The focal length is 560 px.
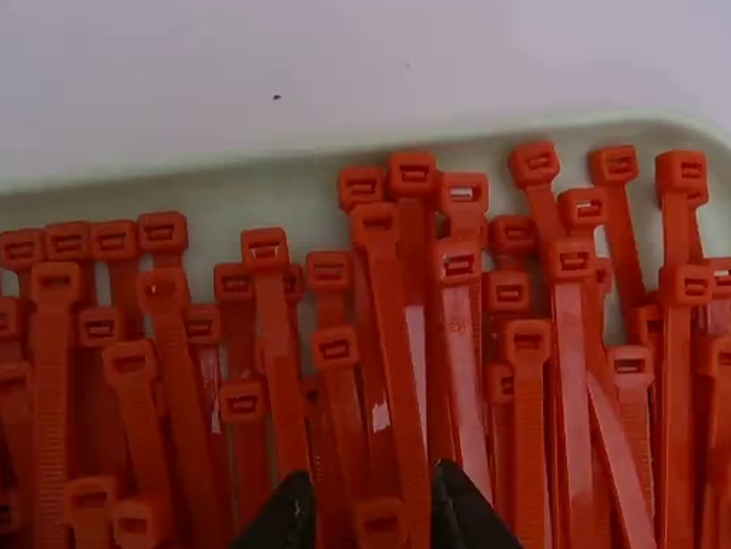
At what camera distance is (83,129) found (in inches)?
4.81

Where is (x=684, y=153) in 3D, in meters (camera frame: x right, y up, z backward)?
(0.066, 0.025, -0.115)

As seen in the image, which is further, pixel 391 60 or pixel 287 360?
pixel 391 60

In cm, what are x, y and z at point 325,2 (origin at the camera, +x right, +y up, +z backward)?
(-0.9, 6.4, -13.2)

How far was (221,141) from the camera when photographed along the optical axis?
0.406 ft

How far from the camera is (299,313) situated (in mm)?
116

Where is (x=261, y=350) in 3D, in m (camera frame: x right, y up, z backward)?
(-0.021, -0.015, -0.111)

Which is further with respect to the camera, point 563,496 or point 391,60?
point 391,60

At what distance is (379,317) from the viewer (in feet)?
0.354

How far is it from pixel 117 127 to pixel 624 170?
4.42 inches

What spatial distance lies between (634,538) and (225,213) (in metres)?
0.106

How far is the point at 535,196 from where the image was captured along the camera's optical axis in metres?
0.119

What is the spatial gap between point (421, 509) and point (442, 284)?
4.3 cm

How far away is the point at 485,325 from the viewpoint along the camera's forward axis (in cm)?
11.1

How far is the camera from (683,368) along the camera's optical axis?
113 millimetres

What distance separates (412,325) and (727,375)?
0.065 meters

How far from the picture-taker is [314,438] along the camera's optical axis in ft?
0.359

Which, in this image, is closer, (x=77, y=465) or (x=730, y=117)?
(x=77, y=465)

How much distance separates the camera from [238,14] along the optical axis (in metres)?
0.130

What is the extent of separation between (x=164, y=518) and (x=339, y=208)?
70 millimetres

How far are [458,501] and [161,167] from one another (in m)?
0.085
